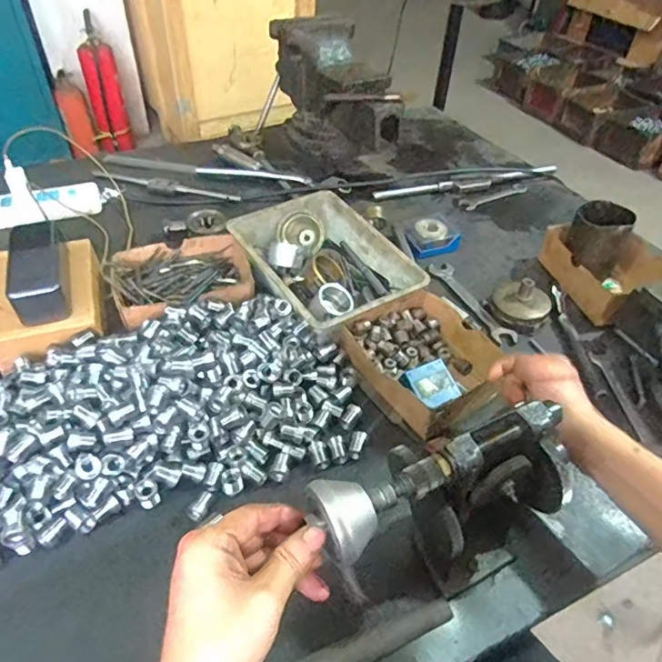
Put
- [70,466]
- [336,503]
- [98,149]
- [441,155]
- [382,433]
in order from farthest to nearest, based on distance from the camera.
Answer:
1. [98,149]
2. [441,155]
3. [382,433]
4. [70,466]
5. [336,503]

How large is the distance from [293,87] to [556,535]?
98.1cm

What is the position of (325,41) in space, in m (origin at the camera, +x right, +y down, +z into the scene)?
(-0.011, -0.548, 0.983)

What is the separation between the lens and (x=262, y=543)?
0.325m

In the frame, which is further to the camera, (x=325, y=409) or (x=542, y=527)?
(x=325, y=409)

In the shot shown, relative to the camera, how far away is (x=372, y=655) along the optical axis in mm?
413

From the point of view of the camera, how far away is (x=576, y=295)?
0.730 m

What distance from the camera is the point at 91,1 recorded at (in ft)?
6.555

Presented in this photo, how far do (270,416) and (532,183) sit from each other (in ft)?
2.324

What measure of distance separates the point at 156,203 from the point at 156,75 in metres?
1.488

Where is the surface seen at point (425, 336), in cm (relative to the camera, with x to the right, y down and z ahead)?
(11.6, 0.7, 64.2)

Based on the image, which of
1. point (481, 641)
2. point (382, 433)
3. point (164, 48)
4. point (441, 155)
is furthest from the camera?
point (164, 48)

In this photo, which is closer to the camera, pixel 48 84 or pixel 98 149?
pixel 48 84

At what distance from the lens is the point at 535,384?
467 mm

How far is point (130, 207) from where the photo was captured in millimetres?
842

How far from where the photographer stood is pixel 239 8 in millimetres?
1948

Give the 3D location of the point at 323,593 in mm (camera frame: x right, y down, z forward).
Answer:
(-5, 161, 320)

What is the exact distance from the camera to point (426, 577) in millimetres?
450

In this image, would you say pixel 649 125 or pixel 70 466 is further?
pixel 649 125

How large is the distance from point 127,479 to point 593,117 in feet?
8.964

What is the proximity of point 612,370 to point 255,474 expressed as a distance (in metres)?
0.455

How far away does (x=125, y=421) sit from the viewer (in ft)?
1.651

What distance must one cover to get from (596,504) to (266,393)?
354 mm
